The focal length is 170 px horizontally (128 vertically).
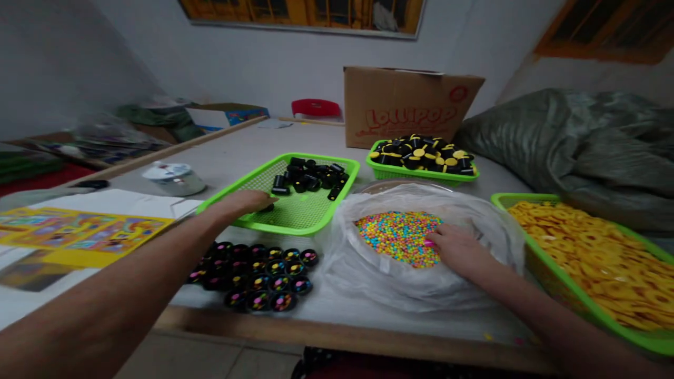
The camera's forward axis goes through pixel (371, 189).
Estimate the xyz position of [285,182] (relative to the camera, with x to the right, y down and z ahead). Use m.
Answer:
(-0.257, -0.029, 0.503)

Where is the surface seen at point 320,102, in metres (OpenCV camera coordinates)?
(-0.474, -1.056, 1.540)

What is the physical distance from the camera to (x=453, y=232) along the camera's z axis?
0.954 ft

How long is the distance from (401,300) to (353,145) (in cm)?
75.7

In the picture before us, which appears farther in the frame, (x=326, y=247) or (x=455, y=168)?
(x=455, y=168)

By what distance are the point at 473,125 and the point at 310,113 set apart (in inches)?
55.72

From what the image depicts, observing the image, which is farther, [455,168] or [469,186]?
[469,186]

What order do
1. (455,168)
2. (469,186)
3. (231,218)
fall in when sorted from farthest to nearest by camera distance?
(469,186) → (455,168) → (231,218)

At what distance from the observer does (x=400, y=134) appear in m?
0.72

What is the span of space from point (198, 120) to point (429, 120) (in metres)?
1.77

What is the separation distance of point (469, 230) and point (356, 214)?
0.24m

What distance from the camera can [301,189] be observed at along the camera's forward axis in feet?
1.62

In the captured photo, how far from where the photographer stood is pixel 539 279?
331 millimetres

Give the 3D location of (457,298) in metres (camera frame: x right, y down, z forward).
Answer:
(0.126, 0.214, 0.251)

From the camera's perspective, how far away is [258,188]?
0.45m

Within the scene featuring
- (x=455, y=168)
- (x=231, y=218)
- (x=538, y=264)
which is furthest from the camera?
(x=455, y=168)

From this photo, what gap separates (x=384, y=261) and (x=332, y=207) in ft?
0.56

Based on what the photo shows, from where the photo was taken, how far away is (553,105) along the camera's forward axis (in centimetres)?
58.2

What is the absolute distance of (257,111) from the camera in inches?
54.15

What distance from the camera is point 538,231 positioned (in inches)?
15.70

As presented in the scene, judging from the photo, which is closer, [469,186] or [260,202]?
[260,202]

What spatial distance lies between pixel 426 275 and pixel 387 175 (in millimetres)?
385

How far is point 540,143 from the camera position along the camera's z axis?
540 mm
